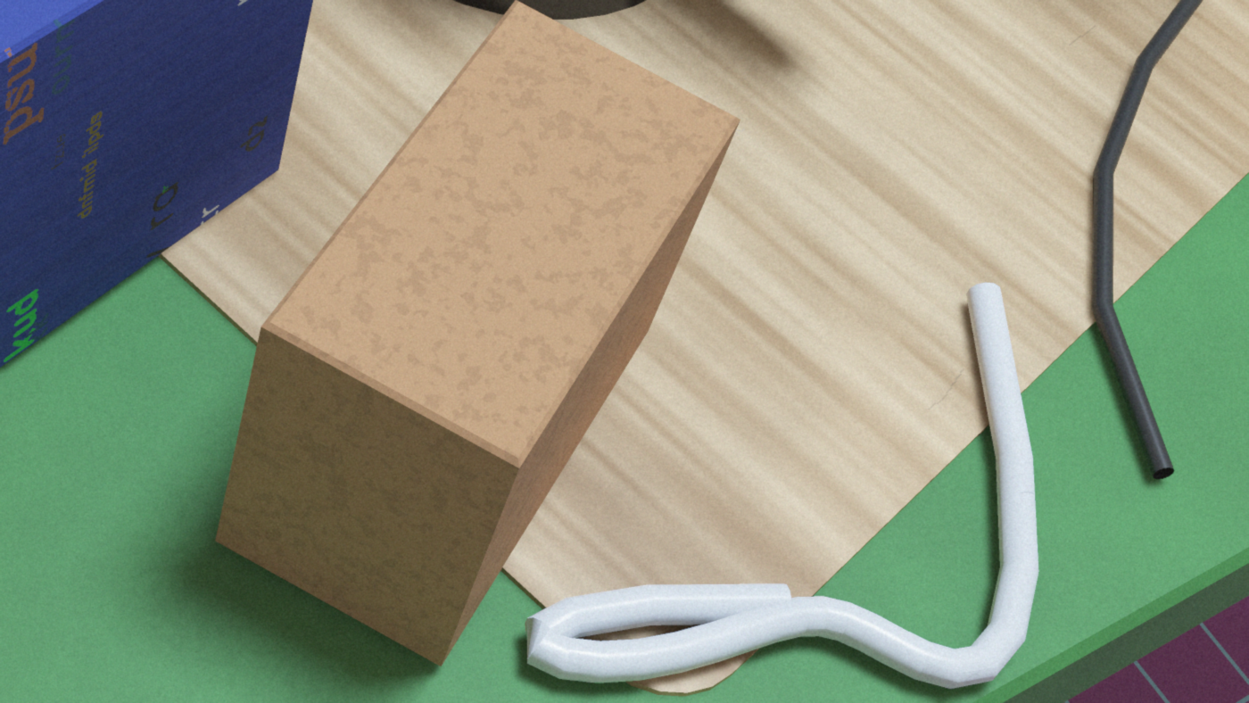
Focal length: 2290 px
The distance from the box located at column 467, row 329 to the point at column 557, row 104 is 1.8 inches.
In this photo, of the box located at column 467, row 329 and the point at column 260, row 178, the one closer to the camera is the box located at column 467, row 329.
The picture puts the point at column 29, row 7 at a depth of 11.9 inches.
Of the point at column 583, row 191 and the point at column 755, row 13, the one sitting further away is the point at column 755, row 13.
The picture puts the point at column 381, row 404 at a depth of 12.0 inches.
